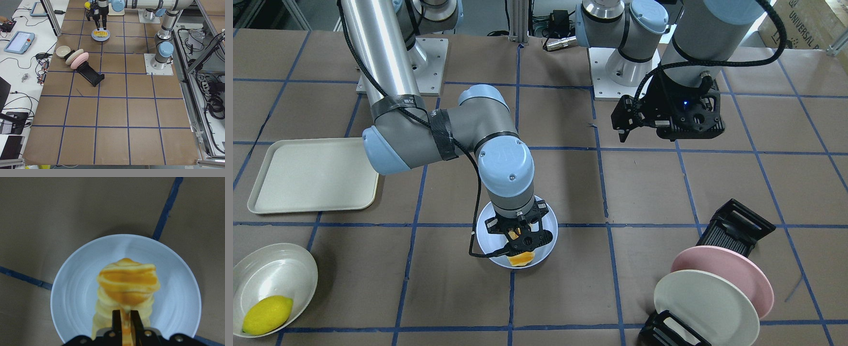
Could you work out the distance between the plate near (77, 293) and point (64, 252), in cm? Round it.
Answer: 6 centimetres or so.
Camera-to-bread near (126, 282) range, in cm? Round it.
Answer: Roughly 15 centimetres from the viewpoint.
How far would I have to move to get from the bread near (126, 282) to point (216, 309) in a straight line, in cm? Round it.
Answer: ~16 centimetres
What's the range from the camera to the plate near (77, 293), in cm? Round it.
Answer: About 24 centimetres.
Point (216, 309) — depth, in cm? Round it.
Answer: The camera is 23 centimetres from point (216, 309).
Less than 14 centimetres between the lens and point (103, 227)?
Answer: No.
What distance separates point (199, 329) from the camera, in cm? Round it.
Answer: Roughly 24 centimetres.
